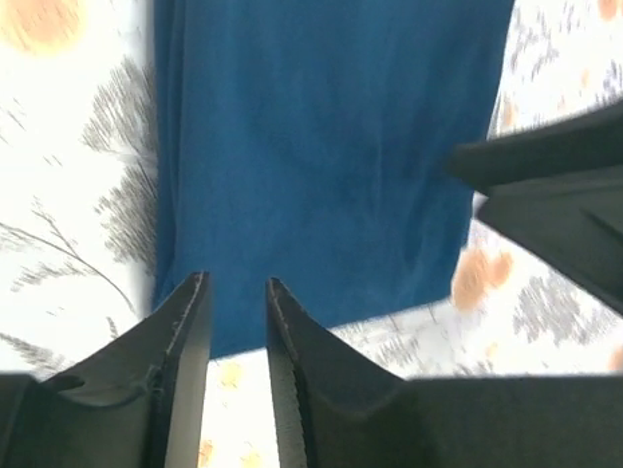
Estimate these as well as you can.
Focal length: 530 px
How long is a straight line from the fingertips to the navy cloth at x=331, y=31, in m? 0.145
